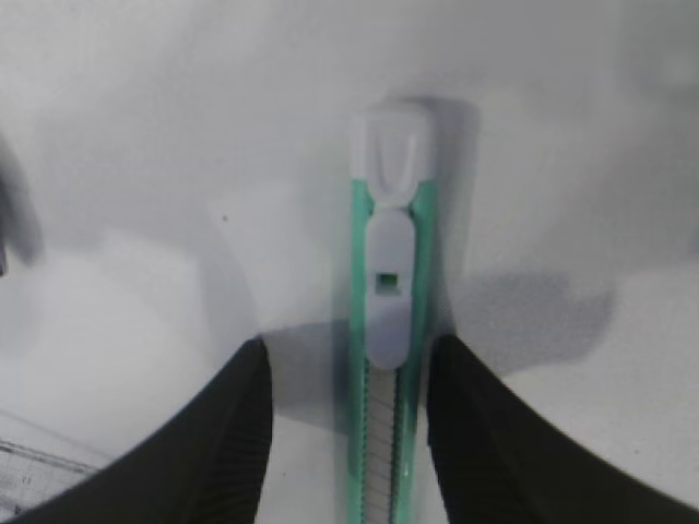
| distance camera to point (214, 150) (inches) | 4.1 |
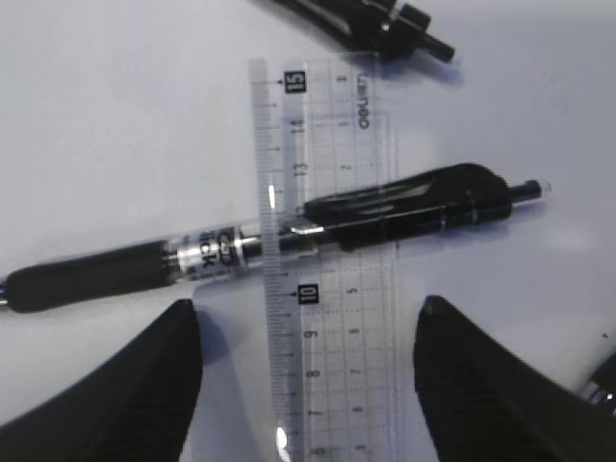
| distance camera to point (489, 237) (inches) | 5.0 |
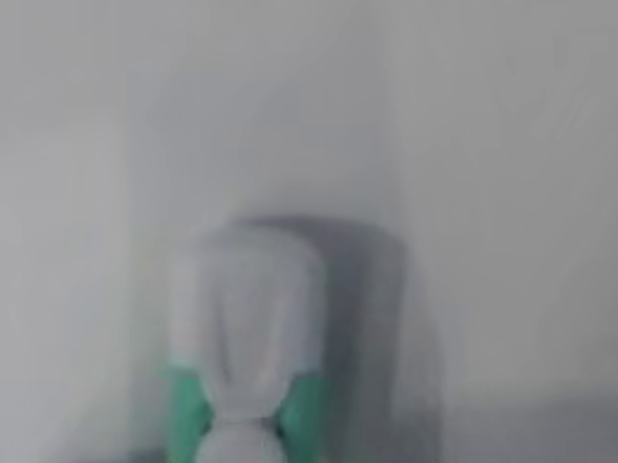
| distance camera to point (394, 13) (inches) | 4.6 |
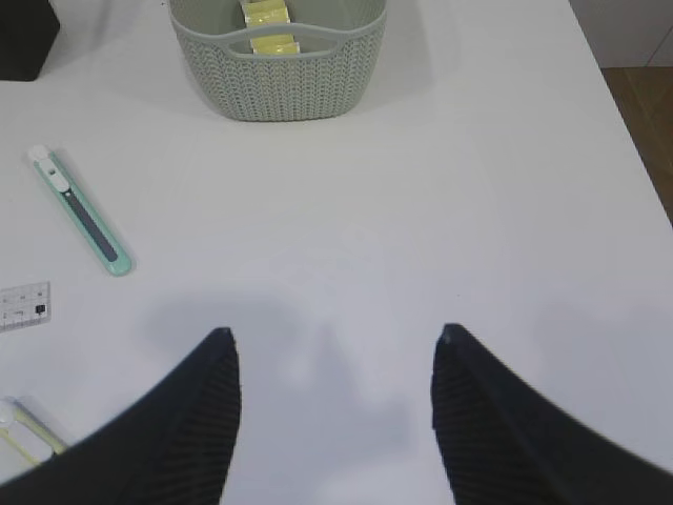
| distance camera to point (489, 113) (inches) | 16.8 |
